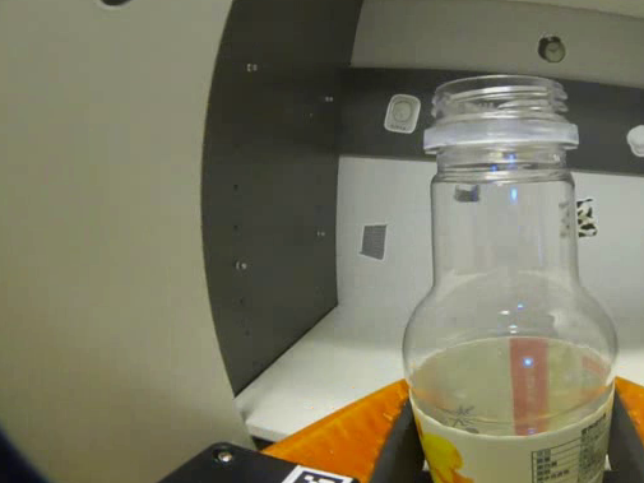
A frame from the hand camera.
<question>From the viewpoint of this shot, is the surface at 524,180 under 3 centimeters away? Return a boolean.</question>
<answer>false</answer>
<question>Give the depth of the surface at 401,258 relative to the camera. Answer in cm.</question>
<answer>45.3</answer>
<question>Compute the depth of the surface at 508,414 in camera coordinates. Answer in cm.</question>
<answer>8.4</answer>
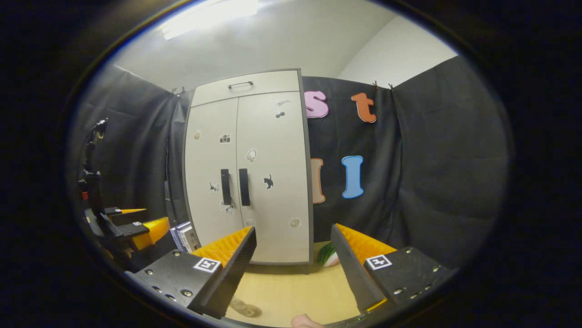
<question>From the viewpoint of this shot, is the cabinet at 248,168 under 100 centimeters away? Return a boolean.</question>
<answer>true</answer>
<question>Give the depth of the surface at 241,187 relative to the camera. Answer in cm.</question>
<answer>49.8</answer>
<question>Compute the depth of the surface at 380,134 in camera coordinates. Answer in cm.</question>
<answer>91.4</answer>
